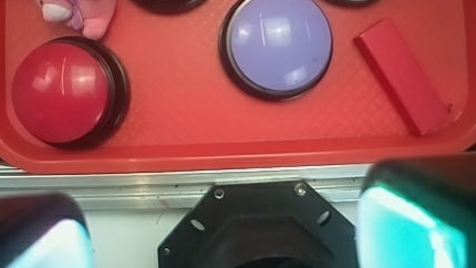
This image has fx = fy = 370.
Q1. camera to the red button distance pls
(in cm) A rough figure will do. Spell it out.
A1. Twenty-five centimetres

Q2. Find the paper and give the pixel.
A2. Not in the image

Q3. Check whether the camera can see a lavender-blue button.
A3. Yes

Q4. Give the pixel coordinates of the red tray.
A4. (183, 136)

